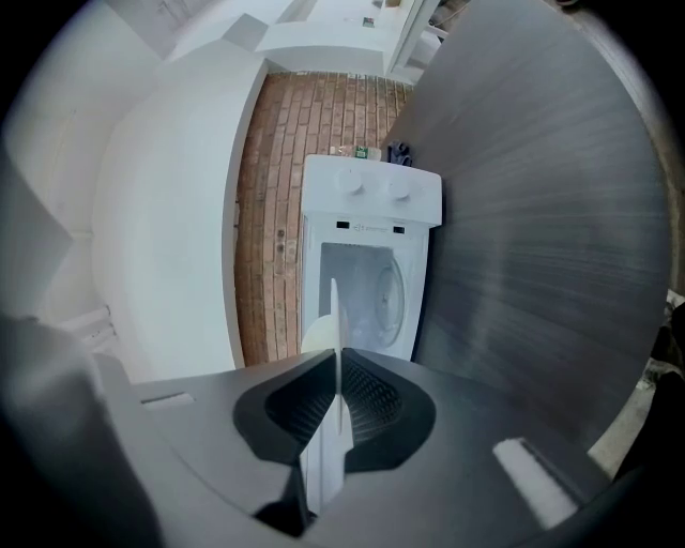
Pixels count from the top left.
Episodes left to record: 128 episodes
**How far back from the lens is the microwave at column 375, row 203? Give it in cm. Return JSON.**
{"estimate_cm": 24.7}

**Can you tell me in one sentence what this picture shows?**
A wide-angle view looks past a gripper with a thin white item between its fingers toward a small white appliance with two knobs, next to a brick-patterned surface and a grey panel.

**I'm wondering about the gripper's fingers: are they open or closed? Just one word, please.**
Closed

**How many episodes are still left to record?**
There are 128 episodes left to record.

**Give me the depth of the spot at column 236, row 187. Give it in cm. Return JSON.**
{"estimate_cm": 65.0}

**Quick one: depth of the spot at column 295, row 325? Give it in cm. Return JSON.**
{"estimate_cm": 81.6}

